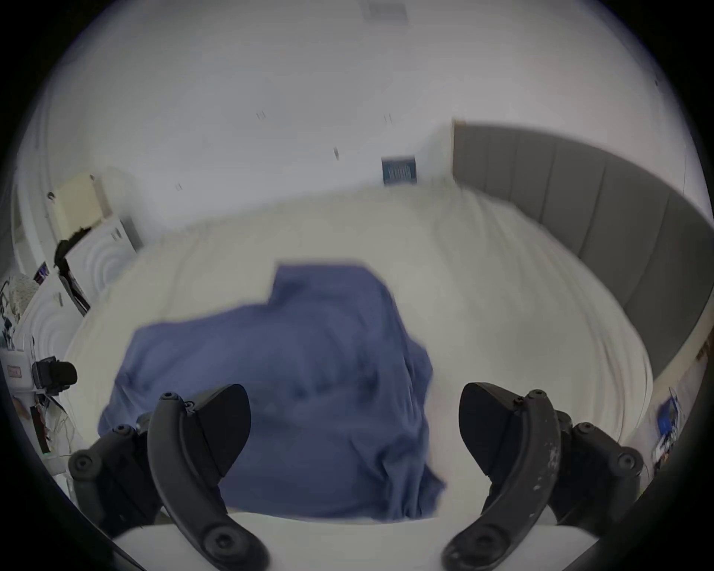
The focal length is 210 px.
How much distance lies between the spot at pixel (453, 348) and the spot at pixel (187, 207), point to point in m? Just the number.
1.480

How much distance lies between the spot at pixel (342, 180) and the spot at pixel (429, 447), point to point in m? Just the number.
1.104

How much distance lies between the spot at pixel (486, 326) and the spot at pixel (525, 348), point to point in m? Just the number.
0.069

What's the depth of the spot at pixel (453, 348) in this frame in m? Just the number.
0.261

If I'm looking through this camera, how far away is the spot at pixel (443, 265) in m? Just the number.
0.387

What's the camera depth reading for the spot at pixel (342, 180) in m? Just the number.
0.999

